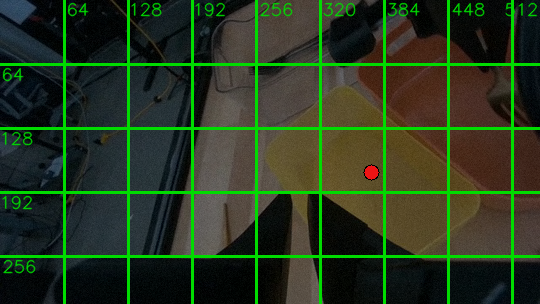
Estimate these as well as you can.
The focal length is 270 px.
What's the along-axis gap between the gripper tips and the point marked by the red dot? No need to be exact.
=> 20 cm
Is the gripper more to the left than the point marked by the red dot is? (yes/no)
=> yes
